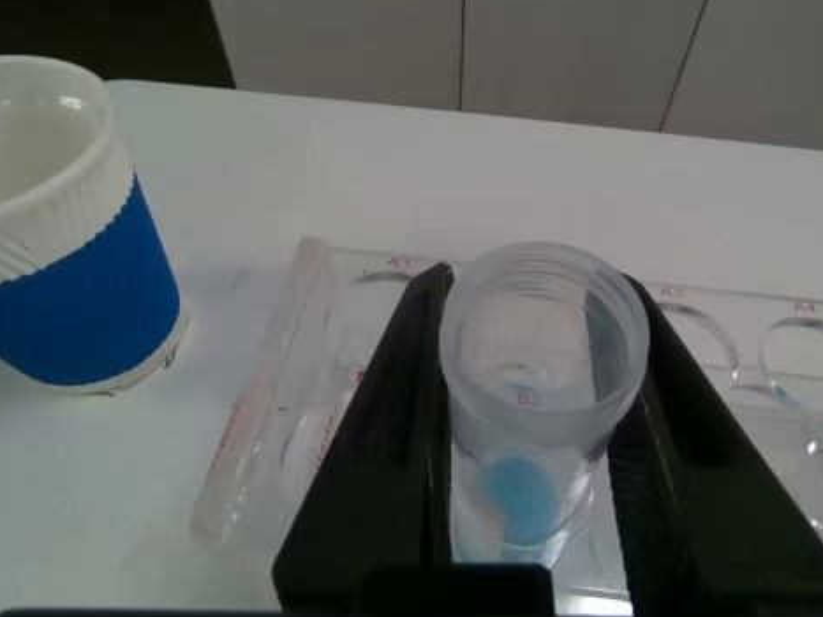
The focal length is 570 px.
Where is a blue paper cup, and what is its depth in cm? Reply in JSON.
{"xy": [34, 223], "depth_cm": 13.9}
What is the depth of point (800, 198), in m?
0.273
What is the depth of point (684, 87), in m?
1.021
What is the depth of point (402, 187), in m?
0.273
